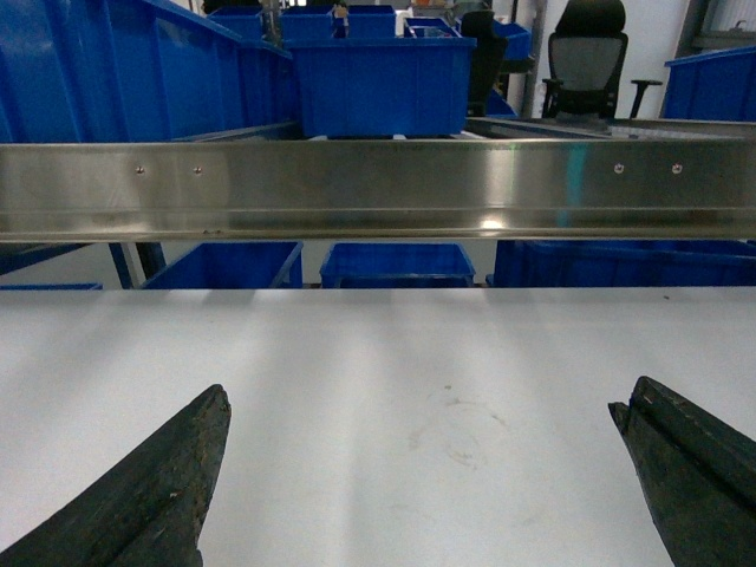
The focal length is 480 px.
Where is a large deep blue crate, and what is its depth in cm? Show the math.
Position in the image: (421, 91)
Edge pixels: (299, 87), (467, 87)
Size in the image = 467 - 299 = 168 px
Actual size ~ 31.7 cm
Depth = focal length * actual size / size in the image = 480 * 31.7 / 168 = 90.6 cm
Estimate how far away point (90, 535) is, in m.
0.062
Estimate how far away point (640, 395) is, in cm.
10.2
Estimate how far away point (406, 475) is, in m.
0.337
